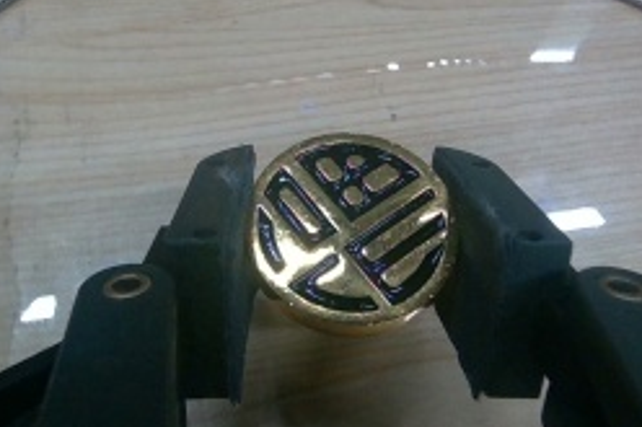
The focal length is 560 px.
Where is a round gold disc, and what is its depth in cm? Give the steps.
Pixel: (348, 229)
Edge pixels: (249, 234), (449, 234)
Size in pixels = 449 - 249 = 200 px
True size: about 2.6 cm
Depth = focal length * true size / size in pixels = 560 * 2.6 / 200 = 7.3 cm
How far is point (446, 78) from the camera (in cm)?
14.6
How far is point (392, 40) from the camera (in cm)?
15.3
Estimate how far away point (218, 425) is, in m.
0.10
